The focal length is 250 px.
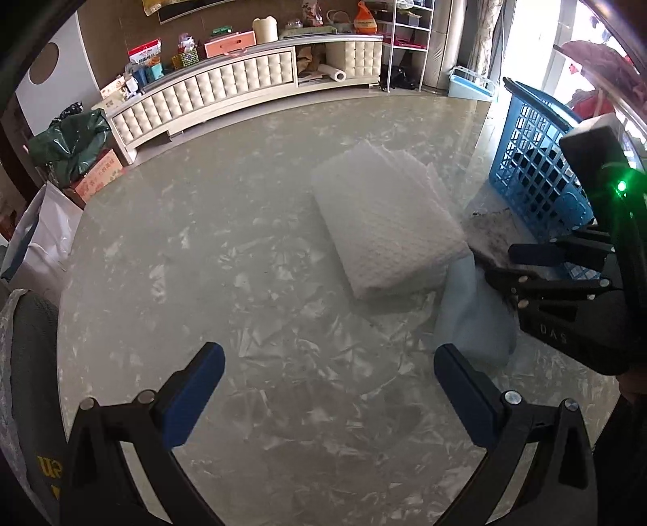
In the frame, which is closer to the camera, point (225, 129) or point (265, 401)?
point (265, 401)

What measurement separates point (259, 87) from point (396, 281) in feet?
4.799

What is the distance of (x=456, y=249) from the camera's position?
0.141 metres

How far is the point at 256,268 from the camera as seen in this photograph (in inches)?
7.49

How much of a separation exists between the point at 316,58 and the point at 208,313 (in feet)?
5.905

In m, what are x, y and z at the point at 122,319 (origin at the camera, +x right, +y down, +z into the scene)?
(-0.188, 0.044, 0.167)

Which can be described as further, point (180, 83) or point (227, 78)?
point (227, 78)

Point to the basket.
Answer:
(538, 170)

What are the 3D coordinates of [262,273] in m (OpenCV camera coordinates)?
(-0.050, 0.001, 0.188)

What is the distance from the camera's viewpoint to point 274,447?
0.126 metres

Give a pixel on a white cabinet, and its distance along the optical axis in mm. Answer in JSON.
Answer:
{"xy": [227, 93], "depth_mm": 1024}

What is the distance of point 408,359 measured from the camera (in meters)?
0.153

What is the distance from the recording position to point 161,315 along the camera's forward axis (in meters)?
0.170

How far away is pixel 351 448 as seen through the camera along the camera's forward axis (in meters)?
0.125

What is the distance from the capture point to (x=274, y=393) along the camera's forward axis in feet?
0.474

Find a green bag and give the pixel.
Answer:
(69, 142)

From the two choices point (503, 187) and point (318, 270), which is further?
point (503, 187)

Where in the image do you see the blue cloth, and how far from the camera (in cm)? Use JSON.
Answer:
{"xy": [473, 320], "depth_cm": 15.1}

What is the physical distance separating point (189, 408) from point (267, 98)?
154.0 cm

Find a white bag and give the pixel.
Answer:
(37, 247)

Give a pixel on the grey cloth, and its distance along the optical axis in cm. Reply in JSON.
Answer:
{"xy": [489, 235], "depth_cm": 19.3}

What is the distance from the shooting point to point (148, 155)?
1.041m

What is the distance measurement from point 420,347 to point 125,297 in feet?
0.852
